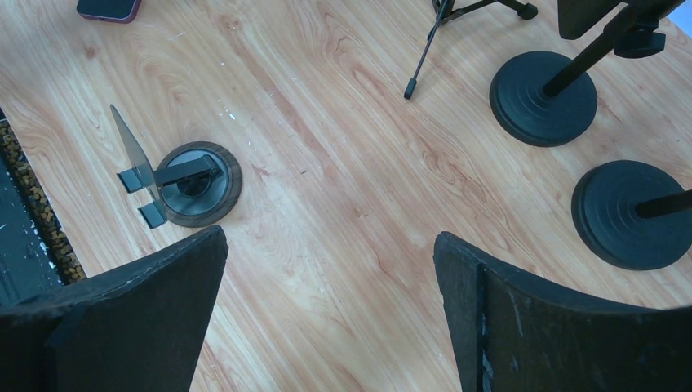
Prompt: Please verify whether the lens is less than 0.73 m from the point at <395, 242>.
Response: yes

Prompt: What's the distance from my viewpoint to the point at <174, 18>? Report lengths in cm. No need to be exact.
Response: approximately 43 cm

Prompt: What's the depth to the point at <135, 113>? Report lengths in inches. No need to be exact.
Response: approximately 16 in

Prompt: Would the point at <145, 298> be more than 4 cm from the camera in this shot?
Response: yes

